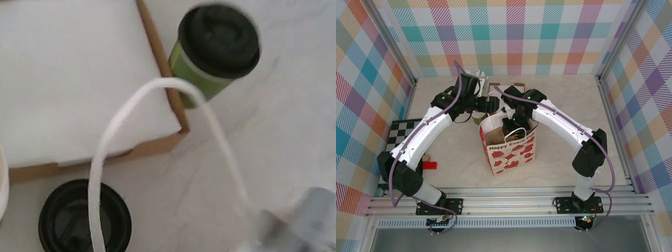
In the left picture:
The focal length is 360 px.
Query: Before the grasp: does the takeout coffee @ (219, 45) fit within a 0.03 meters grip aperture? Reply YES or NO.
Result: NO.
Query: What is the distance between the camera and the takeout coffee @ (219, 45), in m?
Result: I'd estimate 0.350 meters.
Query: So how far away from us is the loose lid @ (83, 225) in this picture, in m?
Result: That's 0.363 meters.
